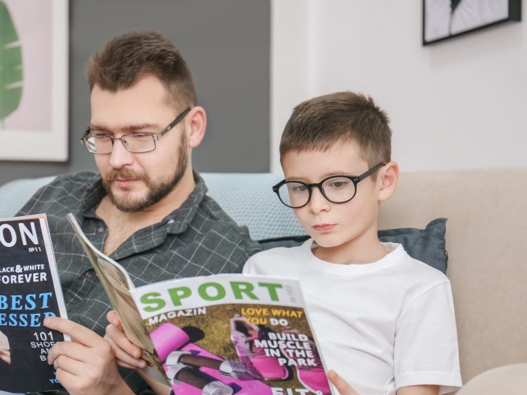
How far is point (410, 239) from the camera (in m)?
1.361
